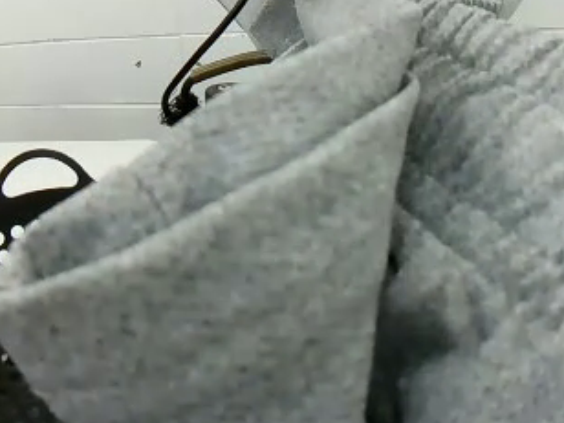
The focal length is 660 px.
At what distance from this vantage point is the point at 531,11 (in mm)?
1525

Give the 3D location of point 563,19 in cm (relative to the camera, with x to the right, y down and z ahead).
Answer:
(71.6, -46.9, 151.8)

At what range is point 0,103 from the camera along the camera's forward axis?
1.751 meters

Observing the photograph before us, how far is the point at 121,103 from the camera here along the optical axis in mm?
1711

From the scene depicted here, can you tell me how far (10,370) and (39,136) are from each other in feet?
4.619

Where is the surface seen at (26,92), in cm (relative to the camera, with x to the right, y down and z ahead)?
(-71.3, -32.1, 172.7)

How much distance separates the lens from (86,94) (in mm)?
1712

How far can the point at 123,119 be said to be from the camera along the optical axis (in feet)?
5.676

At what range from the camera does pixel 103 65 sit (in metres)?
1.673

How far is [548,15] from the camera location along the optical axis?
4.990 feet

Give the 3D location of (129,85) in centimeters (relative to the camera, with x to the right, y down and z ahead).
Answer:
(-40.4, -32.9, 168.9)

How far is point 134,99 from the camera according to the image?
1.704 metres

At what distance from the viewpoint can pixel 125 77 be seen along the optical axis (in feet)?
5.515
